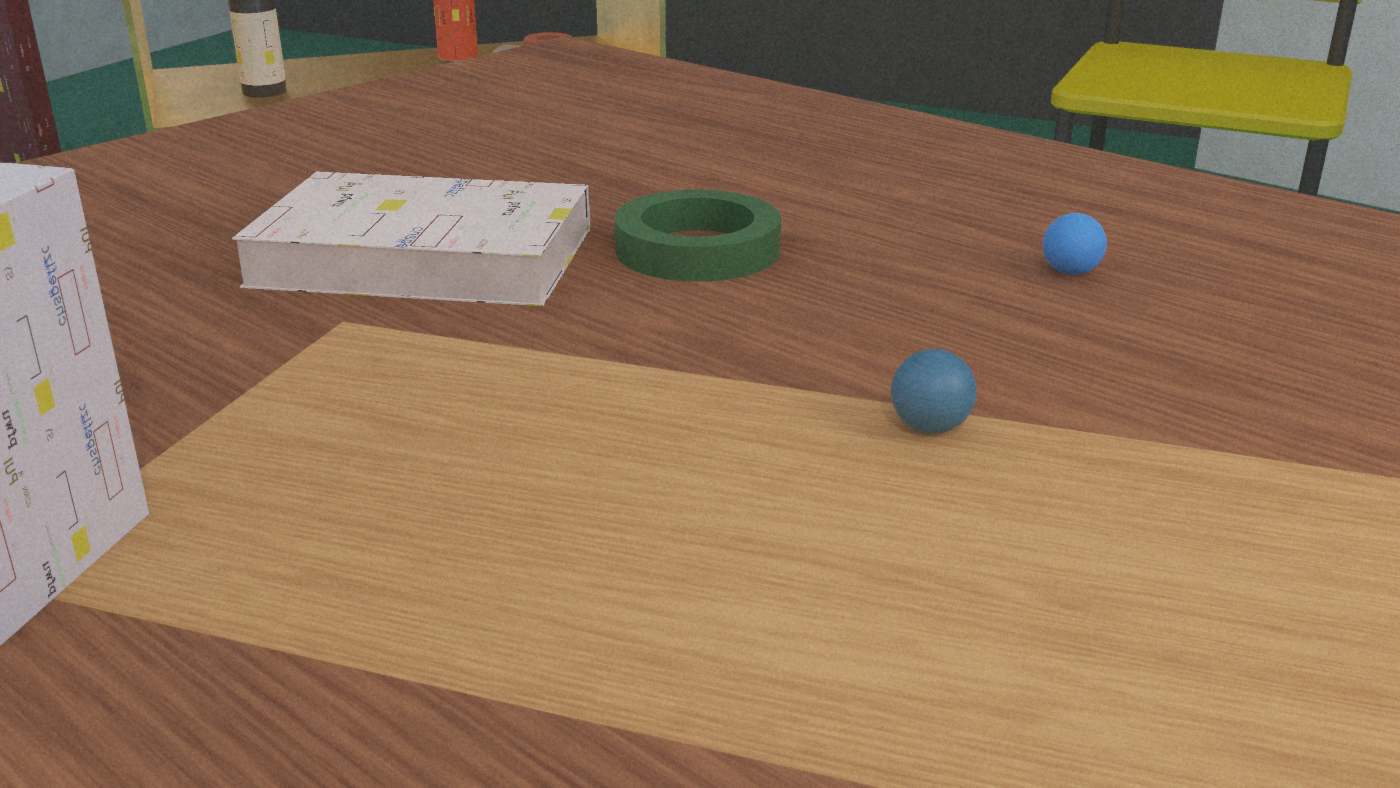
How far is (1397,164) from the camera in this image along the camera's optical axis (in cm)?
298.8

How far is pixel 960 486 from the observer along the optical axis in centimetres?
64.2

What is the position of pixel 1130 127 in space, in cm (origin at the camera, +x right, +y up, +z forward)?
(114.3, 70.7, 358.5)

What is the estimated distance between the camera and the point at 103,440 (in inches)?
22.83

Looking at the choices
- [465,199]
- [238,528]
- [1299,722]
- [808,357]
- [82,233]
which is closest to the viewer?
[1299,722]

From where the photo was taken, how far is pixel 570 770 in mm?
472

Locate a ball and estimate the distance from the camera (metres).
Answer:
(1074, 244), 0.853 metres

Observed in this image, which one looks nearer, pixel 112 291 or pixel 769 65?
pixel 112 291

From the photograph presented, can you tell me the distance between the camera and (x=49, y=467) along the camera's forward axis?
548 mm

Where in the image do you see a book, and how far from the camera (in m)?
[417,238], 0.841 m

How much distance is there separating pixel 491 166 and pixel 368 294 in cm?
26.5

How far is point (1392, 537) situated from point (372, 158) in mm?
799

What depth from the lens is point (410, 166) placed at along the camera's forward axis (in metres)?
1.077

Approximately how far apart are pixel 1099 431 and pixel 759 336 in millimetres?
205

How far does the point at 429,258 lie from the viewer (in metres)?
0.829

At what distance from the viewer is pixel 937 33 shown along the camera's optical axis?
3.700 m

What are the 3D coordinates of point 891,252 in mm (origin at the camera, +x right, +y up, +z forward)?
(129, 96, 913)

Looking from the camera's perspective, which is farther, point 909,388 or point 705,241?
point 705,241

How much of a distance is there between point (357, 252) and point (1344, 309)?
1.995 feet
